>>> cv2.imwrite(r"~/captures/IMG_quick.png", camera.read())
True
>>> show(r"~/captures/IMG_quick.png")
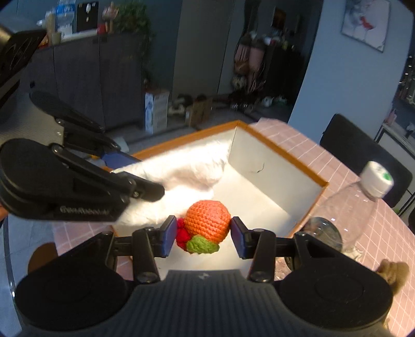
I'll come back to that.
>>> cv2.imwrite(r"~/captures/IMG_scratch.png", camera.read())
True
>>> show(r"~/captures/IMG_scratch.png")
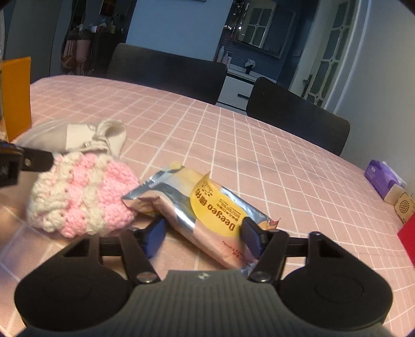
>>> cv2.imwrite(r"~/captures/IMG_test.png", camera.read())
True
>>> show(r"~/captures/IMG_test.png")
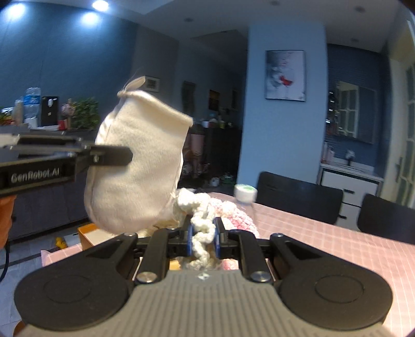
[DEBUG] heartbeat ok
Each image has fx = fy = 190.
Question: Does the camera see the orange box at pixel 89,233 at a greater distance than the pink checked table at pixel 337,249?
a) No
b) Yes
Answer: a) No

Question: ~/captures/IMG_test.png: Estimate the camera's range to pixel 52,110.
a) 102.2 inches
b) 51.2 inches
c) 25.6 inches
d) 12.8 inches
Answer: b) 51.2 inches

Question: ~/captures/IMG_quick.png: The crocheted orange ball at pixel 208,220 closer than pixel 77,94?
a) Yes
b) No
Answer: a) Yes

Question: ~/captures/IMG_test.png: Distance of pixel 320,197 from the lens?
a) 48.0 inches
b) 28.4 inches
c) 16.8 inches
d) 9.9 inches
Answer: b) 28.4 inches

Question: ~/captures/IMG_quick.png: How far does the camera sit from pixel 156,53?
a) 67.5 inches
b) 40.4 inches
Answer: a) 67.5 inches

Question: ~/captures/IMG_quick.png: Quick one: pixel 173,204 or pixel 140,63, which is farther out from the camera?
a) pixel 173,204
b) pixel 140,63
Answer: b) pixel 140,63

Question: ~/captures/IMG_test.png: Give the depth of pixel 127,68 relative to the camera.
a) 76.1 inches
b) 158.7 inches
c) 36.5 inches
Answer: a) 76.1 inches

